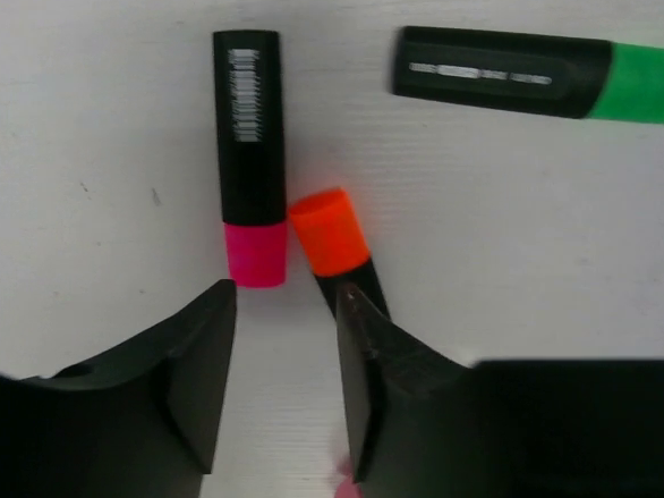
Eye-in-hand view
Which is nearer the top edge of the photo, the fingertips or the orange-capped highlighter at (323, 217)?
the orange-capped highlighter at (323, 217)
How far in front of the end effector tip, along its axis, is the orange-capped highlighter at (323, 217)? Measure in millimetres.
~41 millimeters
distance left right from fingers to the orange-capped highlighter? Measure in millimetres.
14 millimeters right
